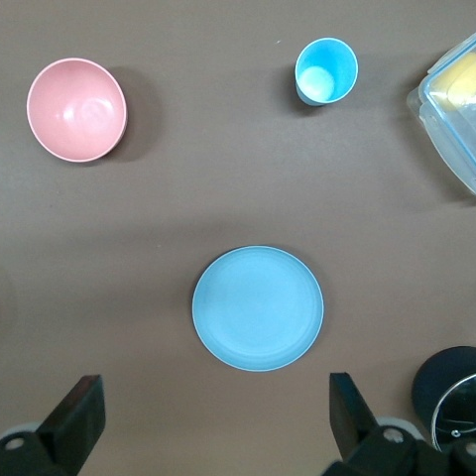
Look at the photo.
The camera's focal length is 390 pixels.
**Question:** Along the gripper's forward direction, how far do the fingertips have left to the blue plate @ (258, 308)? A rough figure will do. Use a full sentence.
**Answer:** The forward distance from the fingertips along the gripper's axis to the blue plate @ (258, 308) is 0.43 meters.

**Question:** In this wrist-cam shot, is the blue plate @ (258, 308) on the left or the right side of the fingers? Use a full sentence.
**Answer:** To bring the tool in line with the blue plate @ (258, 308), nudge it right.

